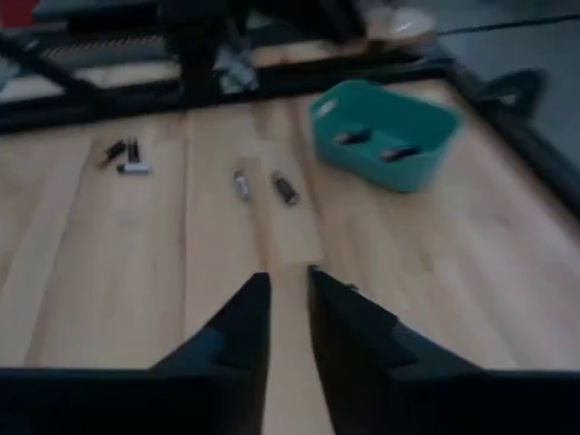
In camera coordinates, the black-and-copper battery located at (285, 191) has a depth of 0.436 metres.
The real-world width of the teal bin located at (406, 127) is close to 0.157 metres.
